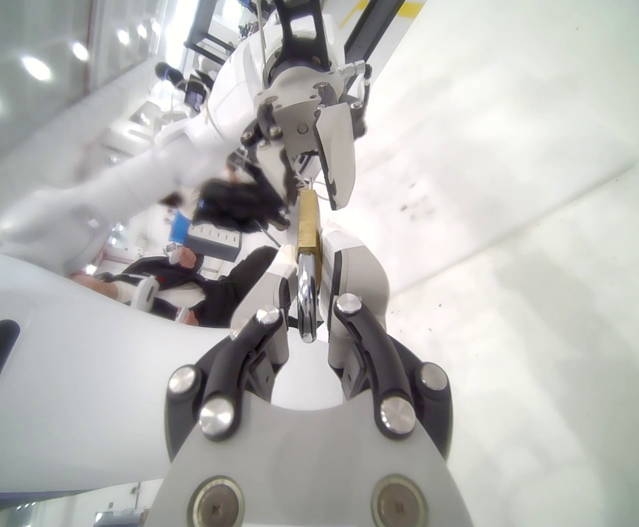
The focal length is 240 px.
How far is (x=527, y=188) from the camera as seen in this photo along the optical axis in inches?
8.43

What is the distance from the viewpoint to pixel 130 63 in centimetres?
413.4

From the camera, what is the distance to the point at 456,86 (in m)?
0.313

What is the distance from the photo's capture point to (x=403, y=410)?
5.7 cm

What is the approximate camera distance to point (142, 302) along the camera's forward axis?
94.2cm

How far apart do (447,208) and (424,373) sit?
0.262m

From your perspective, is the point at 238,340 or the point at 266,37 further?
the point at 266,37

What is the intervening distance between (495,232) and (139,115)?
19.492 feet

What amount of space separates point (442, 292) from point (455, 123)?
21.9 centimetres

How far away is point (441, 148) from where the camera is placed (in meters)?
0.312

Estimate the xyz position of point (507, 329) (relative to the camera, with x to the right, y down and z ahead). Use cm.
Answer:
(16.8, 6.7, 20.2)

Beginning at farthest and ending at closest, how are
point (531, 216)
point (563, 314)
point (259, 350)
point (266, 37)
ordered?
point (266, 37) > point (531, 216) > point (563, 314) > point (259, 350)

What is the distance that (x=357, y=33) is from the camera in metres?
1.167

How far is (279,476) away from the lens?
48 mm

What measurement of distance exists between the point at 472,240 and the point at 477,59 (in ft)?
0.812

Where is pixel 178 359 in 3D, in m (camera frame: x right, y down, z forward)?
(-0.187, 0.145, 0.319)

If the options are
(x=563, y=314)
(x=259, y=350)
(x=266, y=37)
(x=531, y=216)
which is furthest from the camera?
(x=266, y=37)

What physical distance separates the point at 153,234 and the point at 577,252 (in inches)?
205.34

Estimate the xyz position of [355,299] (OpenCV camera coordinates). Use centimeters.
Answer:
(1.5, 1.7, 8.8)

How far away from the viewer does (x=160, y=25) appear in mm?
3936

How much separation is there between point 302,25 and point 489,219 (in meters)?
0.253

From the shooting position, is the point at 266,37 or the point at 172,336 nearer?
the point at 266,37

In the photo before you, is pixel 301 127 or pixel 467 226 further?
pixel 467 226
